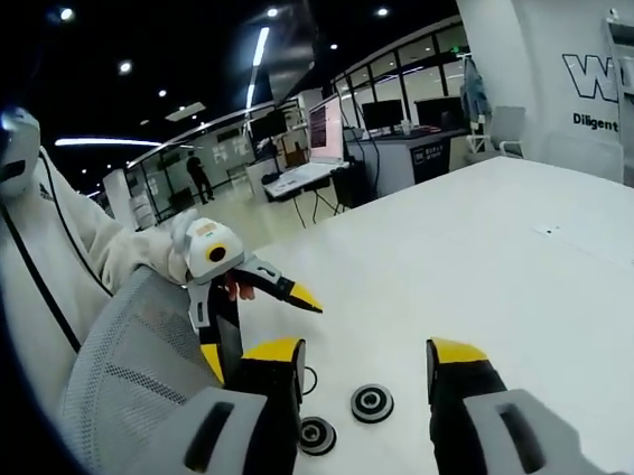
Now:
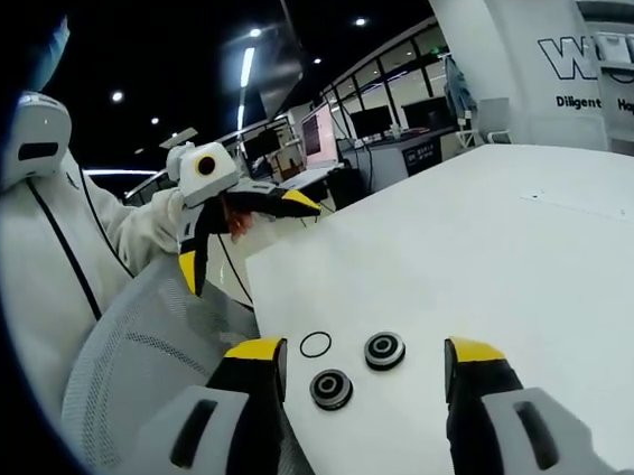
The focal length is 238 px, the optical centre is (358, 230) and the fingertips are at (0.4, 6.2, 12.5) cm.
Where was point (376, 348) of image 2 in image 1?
[364, 403]
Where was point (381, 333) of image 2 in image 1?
[369, 385]
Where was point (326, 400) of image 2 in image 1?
[309, 448]
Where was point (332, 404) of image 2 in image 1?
[315, 451]
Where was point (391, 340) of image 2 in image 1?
[380, 394]
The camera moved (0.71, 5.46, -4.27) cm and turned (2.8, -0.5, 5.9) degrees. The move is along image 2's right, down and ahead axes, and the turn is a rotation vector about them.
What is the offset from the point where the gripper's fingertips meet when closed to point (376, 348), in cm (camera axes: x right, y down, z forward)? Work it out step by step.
Match in image 1: (364, 403)
Lens distortion: too large to triangulate
Depth ~ 22.3 cm
Right of the camera ~ 1.9 cm
Down from the camera ~ 12.2 cm
From the fingertips = (right, down, depth) - fingertips = (1.9, 12.2, 22.3) - (0.4, 6.2, 12.5) = (1.5, 6.0, 9.8) cm
Between the fingers? no
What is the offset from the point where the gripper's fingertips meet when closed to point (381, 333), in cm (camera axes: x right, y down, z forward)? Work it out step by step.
Match in image 1: (369, 385)
Lens distortion: too large to triangulate
Depth ~ 24.2 cm
Right of the camera ~ 2.5 cm
Down from the camera ~ 11.3 cm
From the fingertips = (right, down, depth) - fingertips = (2.5, 11.3, 24.2) - (0.4, 6.2, 12.5) = (2.1, 5.1, 11.7) cm
Between the fingers? no
